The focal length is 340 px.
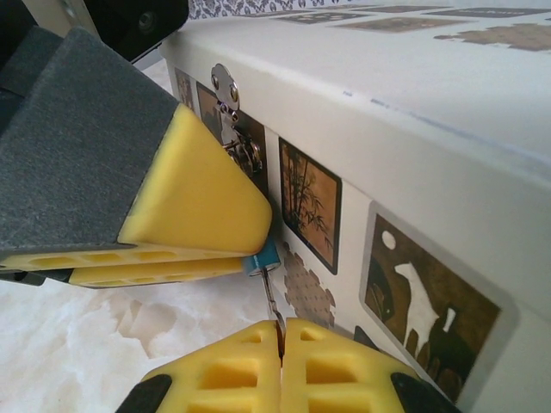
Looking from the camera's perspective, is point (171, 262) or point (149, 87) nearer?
point (149, 87)

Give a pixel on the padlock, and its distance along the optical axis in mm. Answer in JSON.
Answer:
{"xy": [263, 256], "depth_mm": 95}

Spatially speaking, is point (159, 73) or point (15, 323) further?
point (159, 73)

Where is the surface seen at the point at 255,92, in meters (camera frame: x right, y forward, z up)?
(-0.006, 0.092, 0.032)

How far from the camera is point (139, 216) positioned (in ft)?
0.225

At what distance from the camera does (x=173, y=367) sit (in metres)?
0.067

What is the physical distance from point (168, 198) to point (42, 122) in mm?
31

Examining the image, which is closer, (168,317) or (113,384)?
(113,384)

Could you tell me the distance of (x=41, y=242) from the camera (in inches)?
2.54

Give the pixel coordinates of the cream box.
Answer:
(413, 113)

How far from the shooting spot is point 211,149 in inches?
3.16

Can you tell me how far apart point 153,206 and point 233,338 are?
36mm

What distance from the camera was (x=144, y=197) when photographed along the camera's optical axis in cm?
7.0

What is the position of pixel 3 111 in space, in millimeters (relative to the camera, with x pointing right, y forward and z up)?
(-61, 75, 22)

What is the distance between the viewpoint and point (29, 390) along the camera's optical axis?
0.180 m

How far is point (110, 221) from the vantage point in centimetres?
6.7

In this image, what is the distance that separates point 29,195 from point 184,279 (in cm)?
6.4

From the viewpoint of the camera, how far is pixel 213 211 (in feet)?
0.263

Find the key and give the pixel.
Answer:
[271, 301]

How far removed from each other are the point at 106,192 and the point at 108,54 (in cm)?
3.5
